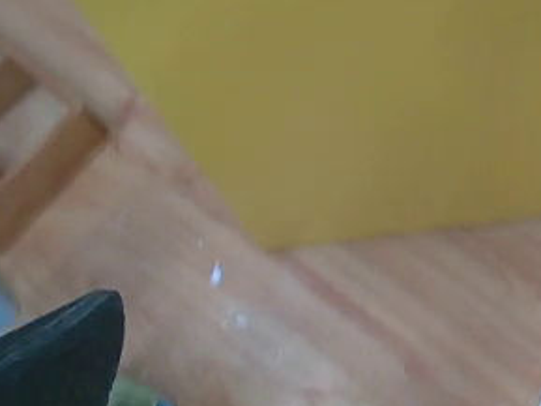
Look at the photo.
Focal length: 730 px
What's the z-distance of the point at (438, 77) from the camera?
334 millimetres.
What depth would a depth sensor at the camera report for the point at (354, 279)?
532 millimetres.
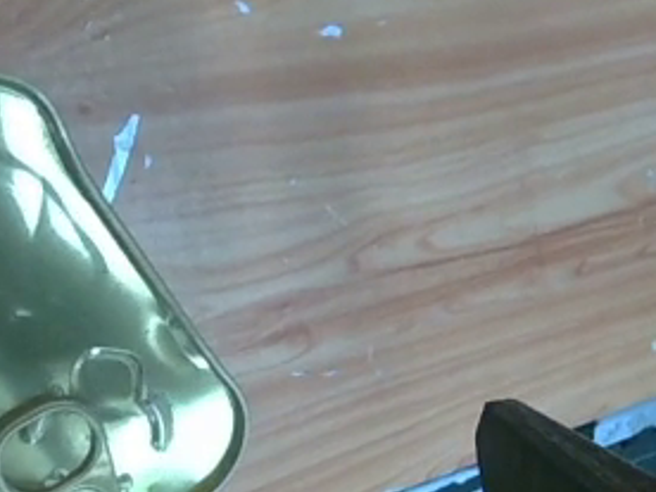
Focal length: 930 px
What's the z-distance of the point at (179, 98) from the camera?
231 millimetres.
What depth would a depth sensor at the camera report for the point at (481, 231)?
286 millimetres.
